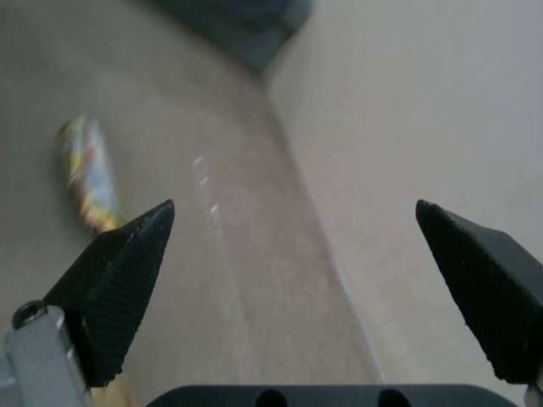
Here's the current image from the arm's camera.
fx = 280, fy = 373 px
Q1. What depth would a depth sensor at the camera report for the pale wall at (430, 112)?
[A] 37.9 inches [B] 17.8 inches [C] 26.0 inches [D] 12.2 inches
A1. C

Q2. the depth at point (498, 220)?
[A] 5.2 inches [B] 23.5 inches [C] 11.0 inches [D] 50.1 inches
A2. B

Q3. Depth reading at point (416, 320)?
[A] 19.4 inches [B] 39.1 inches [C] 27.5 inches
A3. C

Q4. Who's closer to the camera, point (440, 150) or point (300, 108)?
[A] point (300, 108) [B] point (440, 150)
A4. B

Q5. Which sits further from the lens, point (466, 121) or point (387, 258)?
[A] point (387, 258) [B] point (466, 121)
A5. A

